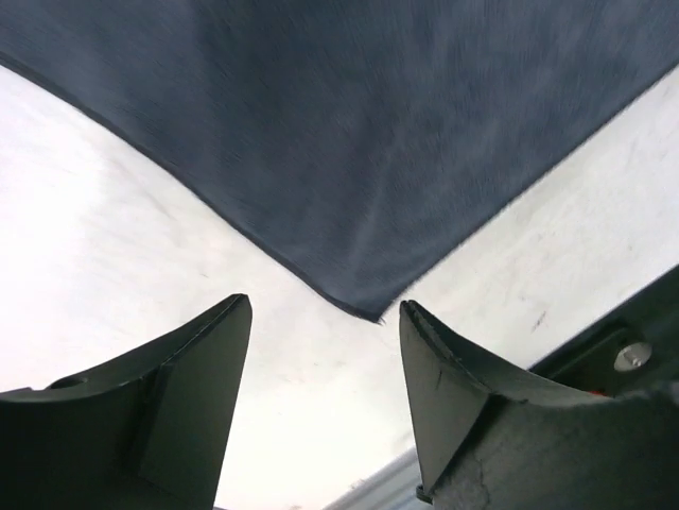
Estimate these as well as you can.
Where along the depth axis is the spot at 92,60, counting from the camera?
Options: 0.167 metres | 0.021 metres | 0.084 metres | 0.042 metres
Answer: 0.167 metres
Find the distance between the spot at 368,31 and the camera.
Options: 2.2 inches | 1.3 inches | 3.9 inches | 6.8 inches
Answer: 6.8 inches
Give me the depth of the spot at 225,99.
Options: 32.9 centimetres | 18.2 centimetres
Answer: 18.2 centimetres
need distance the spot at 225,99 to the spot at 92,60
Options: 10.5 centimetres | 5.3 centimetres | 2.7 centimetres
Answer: 5.3 centimetres
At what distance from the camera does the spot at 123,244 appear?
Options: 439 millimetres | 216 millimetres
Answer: 216 millimetres
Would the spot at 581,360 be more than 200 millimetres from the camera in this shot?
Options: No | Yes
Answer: Yes
